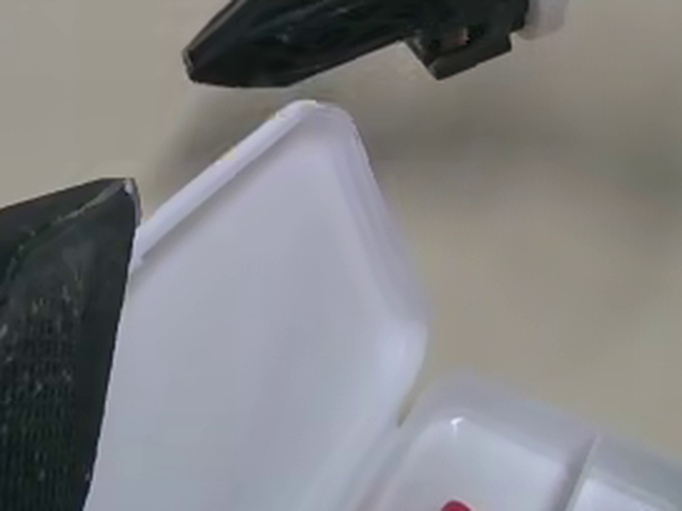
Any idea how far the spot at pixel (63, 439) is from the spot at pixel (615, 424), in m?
0.233 m

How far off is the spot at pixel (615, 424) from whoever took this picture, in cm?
29.0 cm

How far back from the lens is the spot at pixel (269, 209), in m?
0.234 m

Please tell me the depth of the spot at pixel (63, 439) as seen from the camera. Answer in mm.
84 mm

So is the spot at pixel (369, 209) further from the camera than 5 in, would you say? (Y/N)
Y

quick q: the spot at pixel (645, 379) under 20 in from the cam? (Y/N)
Y

